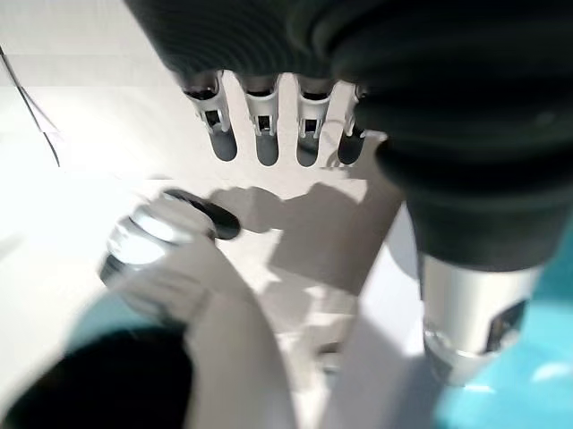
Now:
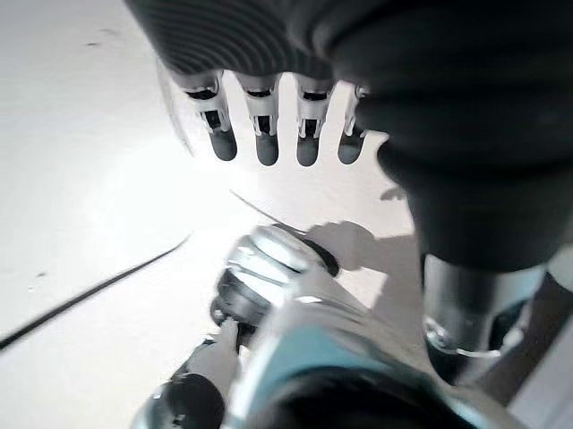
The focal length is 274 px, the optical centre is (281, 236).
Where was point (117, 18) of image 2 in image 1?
out of view
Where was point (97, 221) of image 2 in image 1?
out of view
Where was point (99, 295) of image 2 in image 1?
out of view
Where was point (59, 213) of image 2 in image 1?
out of view
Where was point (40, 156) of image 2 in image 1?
out of view
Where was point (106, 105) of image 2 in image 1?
out of view
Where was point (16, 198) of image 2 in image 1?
out of view
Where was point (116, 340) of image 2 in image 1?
out of view
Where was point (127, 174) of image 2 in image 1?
out of view
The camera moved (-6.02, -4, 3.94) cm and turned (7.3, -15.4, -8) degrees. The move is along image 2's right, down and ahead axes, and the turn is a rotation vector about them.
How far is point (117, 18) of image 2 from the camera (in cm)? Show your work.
Same point in image 1: out of view, so can't triangulate
Depth ≈ 62.8 cm
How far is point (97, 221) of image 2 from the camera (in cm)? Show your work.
Same point in image 1: out of view, so can't triangulate
Depth ≈ 67.3 cm
